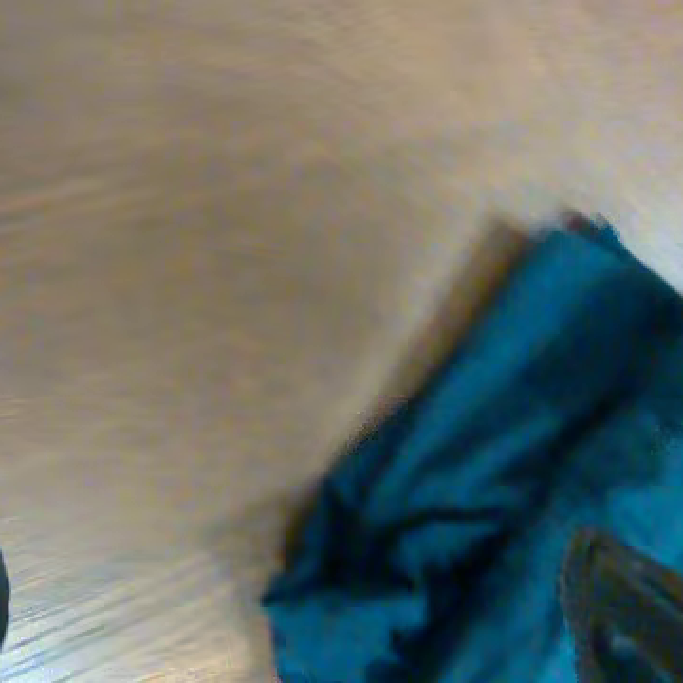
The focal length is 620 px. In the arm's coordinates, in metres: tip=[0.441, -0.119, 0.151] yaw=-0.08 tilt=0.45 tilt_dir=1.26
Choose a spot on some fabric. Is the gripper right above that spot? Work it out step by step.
Fabric: pixel (625, 414)
Going straight down, the gripper lands at: (243, 415)
Offset right in the picture ≈ 0.168 m
Offset up in the picture ≈ -0.001 m
Picture right, in the arm's axes = (cos(yaw), sin(yaw)) = (cos(-0.08), sin(-0.08)) = (0.997, -0.080)
Picture up, in the arm's axes = (-sin(yaw), cos(yaw)) = (0.080, 0.997)
Move = offset right × picture right + offset up × picture up = 0.168 × (0.997, -0.080) + (-0.001) × (0.080, 0.997) = (0.167, -0.014) m
Goal = tip + move = (0.441, -0.119) + (0.167, -0.014) = (0.608, -0.133) m
Length of the move = √(0.167² + (-0.014)²) = 0.168 m
Lined up (within 0.02 m)? 0.168 ≥ 0.02, so no
